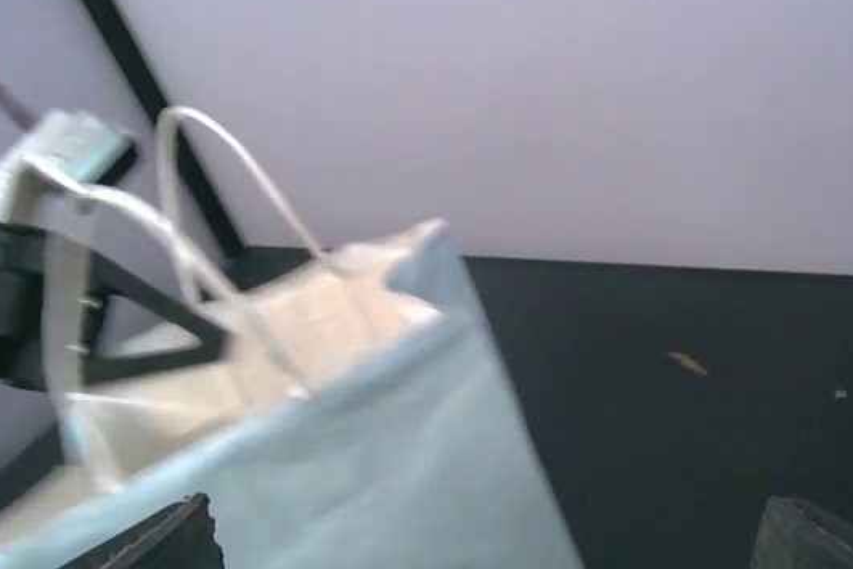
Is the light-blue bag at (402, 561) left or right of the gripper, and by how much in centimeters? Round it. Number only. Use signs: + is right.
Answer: -3
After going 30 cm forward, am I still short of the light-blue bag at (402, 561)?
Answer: No
